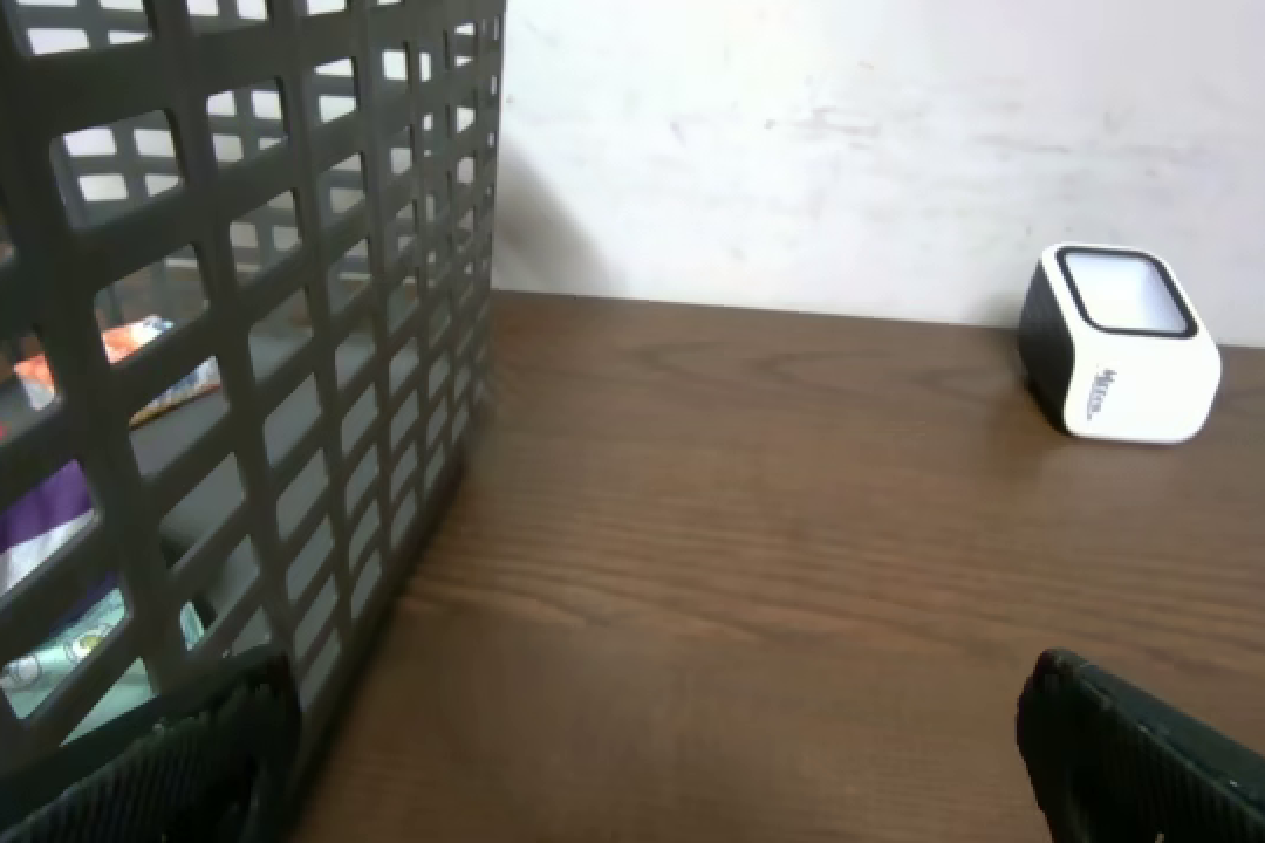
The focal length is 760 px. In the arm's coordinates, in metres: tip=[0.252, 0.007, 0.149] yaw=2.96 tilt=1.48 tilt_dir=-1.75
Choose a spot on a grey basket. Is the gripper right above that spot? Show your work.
Grey basket: at (303, 162)
Where the gripper would land: below the image
Offset right in the image ≈ -0.081 m
Offset up in the image ≈ 0.110 m
Image right, in the arm's axes = (cos(yaw), sin(yaw)) = (cos(2.96), sin(2.96)) = (-0.984, 0.181)
Image up, in the arm's axes = (-sin(yaw), cos(yaw)) = (-0.181, -0.984)
Move = offset right × image right + offset up × image up = -0.081 × (-0.984, 0.181) + 0.110 × (-0.181, -0.984) = (0.060, -0.123) m
Target = tip + move = (0.252, 0.007) + (0.060, -0.123) = (0.312, -0.116) m
Distance to move = √(0.060² + (-0.123)²) = 0.137 m
Lined up (within 0.02 m)? 0.137 ≥ 0.02, so no
